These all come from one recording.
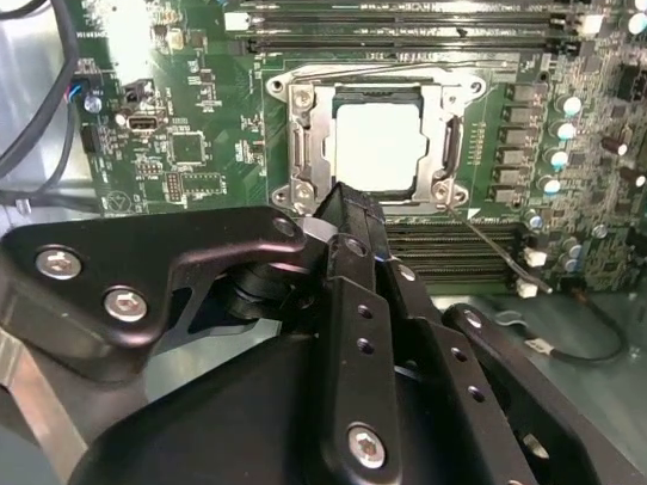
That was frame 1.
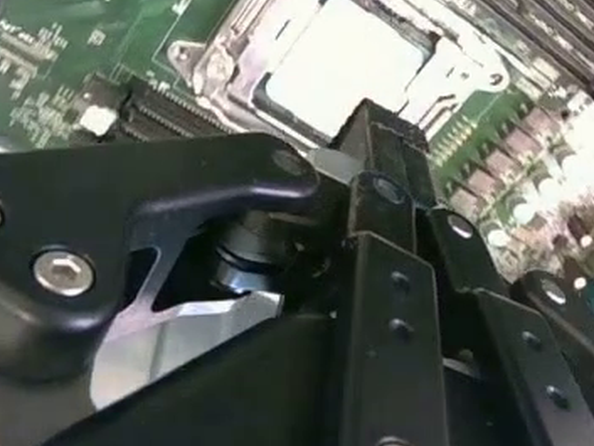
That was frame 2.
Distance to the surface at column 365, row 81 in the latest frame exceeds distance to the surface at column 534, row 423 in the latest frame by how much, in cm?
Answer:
14.7 cm
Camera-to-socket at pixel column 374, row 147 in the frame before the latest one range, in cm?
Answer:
23.1 cm
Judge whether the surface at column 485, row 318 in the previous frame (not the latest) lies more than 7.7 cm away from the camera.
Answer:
yes
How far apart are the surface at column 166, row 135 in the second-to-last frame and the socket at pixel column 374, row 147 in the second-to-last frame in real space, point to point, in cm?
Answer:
10.3 cm
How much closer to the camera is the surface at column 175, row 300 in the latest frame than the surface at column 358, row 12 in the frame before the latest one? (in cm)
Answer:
9.9 cm
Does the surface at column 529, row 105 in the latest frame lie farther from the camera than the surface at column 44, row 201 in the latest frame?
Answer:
yes
